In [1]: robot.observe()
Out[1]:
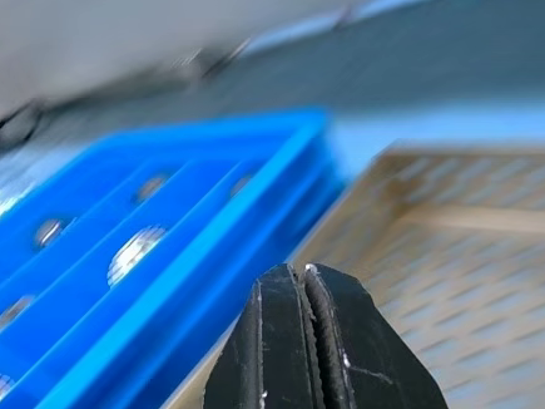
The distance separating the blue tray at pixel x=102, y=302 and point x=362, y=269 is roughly 5.0 inches.
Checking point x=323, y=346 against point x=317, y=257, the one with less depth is point x=323, y=346.
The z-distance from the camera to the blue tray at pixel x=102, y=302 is 9.3 inches.
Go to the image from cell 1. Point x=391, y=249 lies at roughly 9.5 inches from the camera.
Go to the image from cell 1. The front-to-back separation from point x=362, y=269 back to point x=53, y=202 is 5.4 inches.
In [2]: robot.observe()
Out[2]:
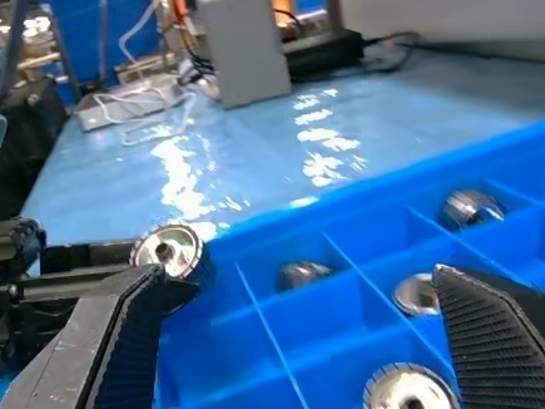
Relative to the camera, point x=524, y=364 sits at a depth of 2.9 inches.
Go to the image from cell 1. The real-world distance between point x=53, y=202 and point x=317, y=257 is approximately 9.7 inches.
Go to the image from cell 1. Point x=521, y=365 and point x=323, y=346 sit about 5.1 inches from each other.
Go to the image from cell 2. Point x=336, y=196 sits 11.7 inches from the camera.
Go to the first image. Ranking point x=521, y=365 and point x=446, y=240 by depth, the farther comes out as point x=446, y=240.
